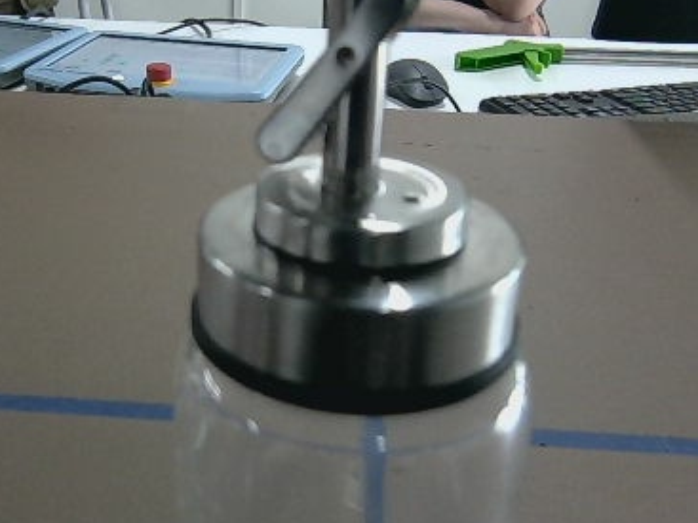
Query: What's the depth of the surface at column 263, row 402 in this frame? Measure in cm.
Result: 12.8 cm.
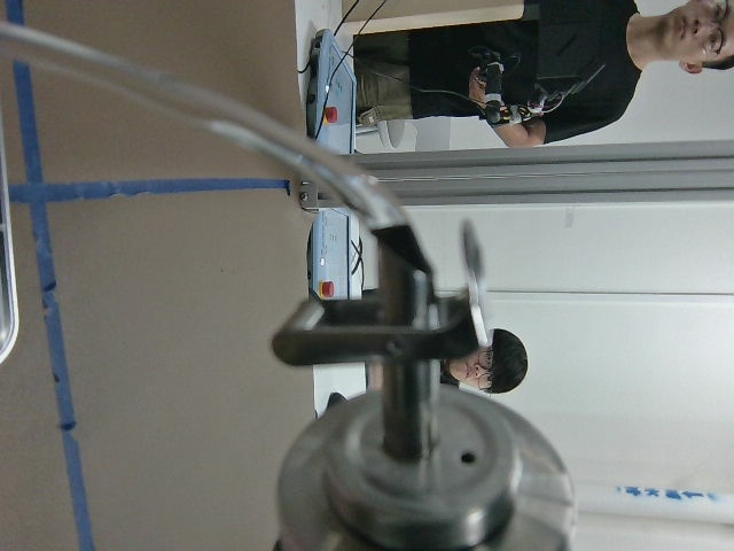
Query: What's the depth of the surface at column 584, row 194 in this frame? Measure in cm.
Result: 55.8 cm.
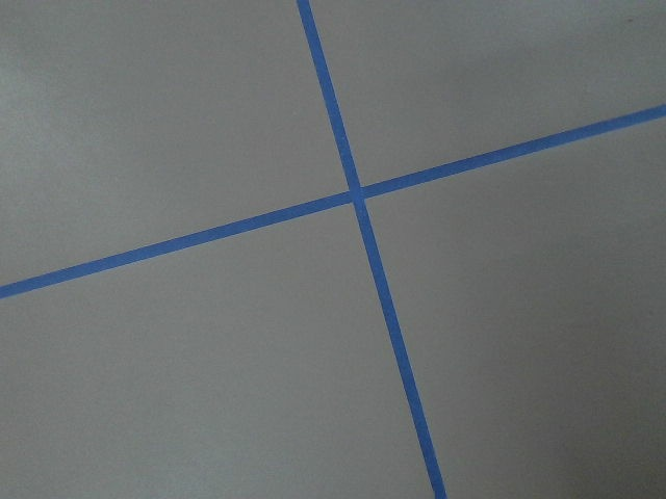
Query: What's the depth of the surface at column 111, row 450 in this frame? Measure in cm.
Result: 40.1 cm.
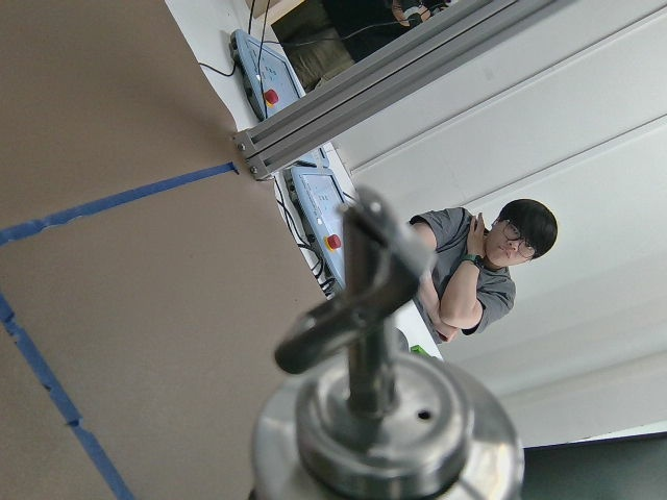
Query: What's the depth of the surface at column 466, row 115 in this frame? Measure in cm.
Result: 232.7 cm.
